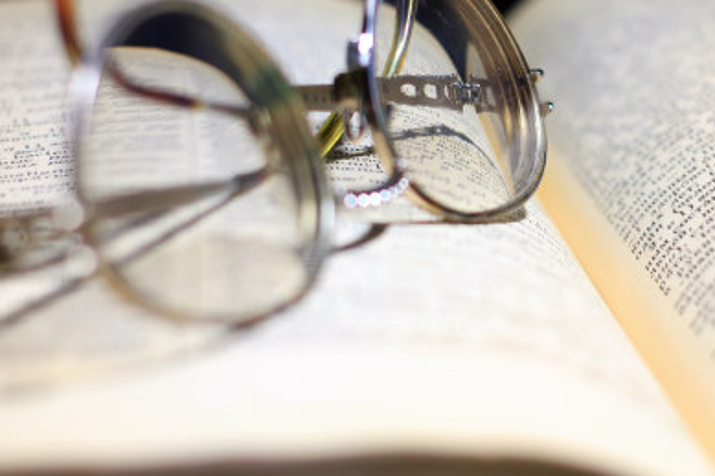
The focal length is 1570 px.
**Depth of the spot at pixel (236, 386) from the viewer? [cm]**
Close to 19.0 centimetres.

**The spot at pixel (526, 135) or the round lens at (197, 168): which one is nearer the camera?**
The round lens at (197, 168), I think.

**How far away does the spot at pixel (499, 221) sit from the point where this was shot? [cm]**
Roughly 23.8 centimetres.

**Estimate how far from the lens the spot at pixel (118, 250) is. [cm]**
It's 20.7 centimetres away.

**Based on this photo, what's the distance between the spot at pixel (526, 135) and the spot at pixel (118, 250)? [cm]**
Best guess: 8.2 centimetres.

**How far from the round lens at (197, 168) is the spot at pixel (499, 221)? [cm]**
Around 4.5 centimetres.

